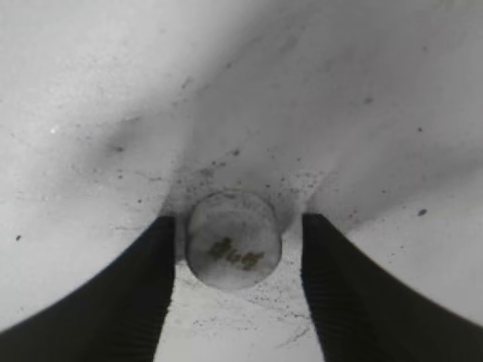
How far is the fingertip position from the cap? Use centimeters.
Answer: 1.8
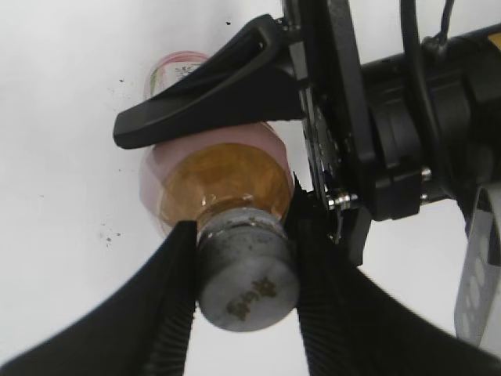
How far is the fingertip position from the grey ribbed cap @ (250, 283)? Use centimeters.
Answer: 2.2
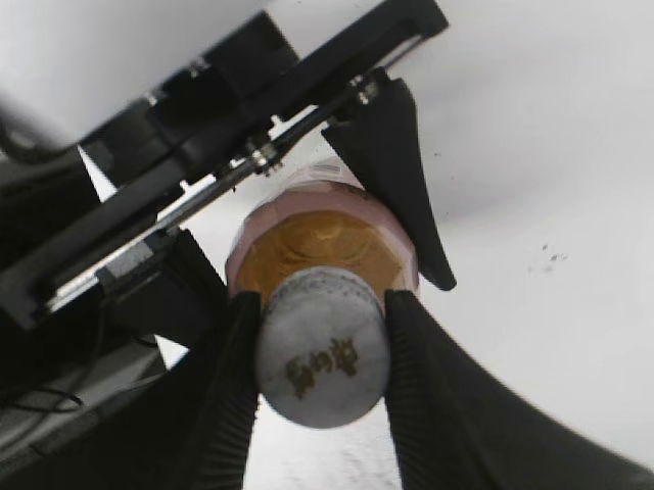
How far is the fingertip position from the white cap @ (322, 347)? Use centimeters.
Answer: 2.2
